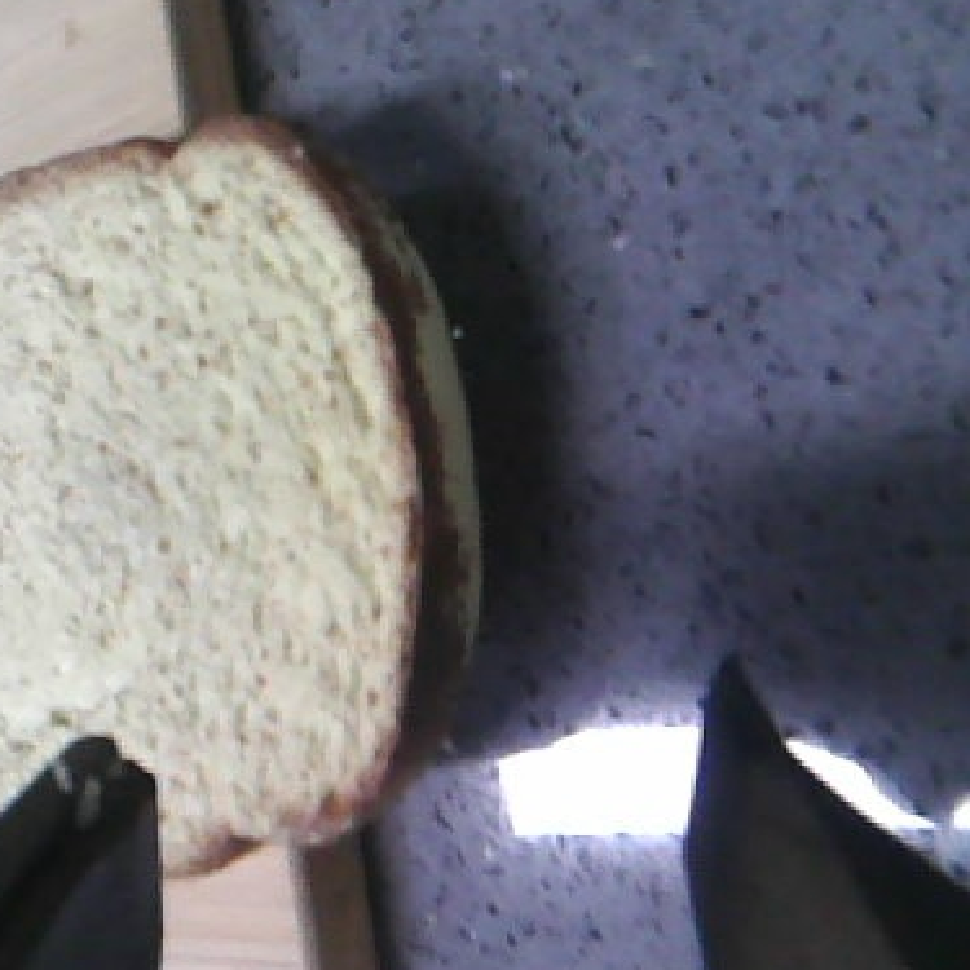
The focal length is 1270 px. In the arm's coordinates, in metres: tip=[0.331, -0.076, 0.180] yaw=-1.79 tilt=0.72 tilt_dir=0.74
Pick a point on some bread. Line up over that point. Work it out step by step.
Bread: pixel (128, 438)
Spot straight below the gripper: (719, 717)
Offset right in the image ≈ -0.079 m
Offset up in the image ≈ 0.041 m
Image right, in the arm's axes = (cos(yaw), sin(yaw)) = (cos(-1.79), sin(-1.79)) = (-0.217, -0.976)
Image up, in the arm's axes = (-sin(yaw), cos(yaw)) = (0.976, -0.217)
Move = offset right * image right + offset up * image up = -0.079 * (-0.217, -0.976) + 0.041 * (0.976, -0.217) = (0.057, 0.068) m
Target = tip + move = (0.331, -0.076) + (0.057, 0.068) = (0.388, -0.008) m
Distance to move = sqrt(0.057^2 + 0.068^2) = 0.089 m
Lined up already (within 0.02 m)? 0.089 >= 0.02, so no
